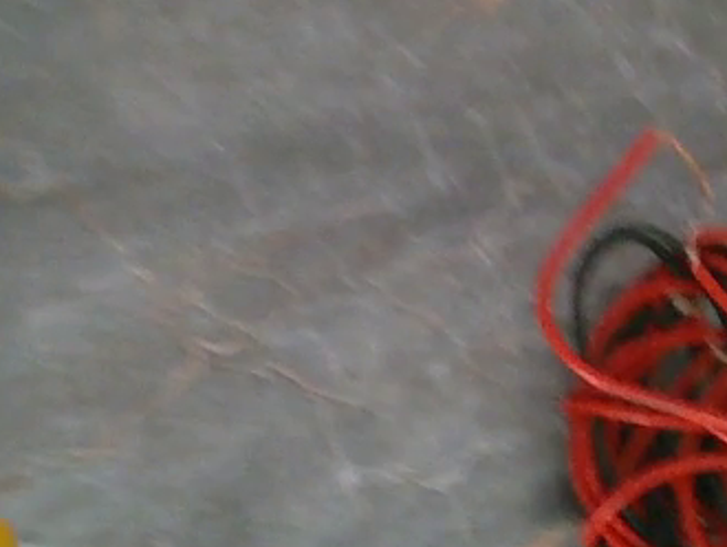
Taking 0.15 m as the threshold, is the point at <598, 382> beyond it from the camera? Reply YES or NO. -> YES
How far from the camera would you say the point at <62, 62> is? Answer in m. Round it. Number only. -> 0.26
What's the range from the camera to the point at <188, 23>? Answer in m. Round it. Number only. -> 0.27
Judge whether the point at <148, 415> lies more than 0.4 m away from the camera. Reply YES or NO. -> NO
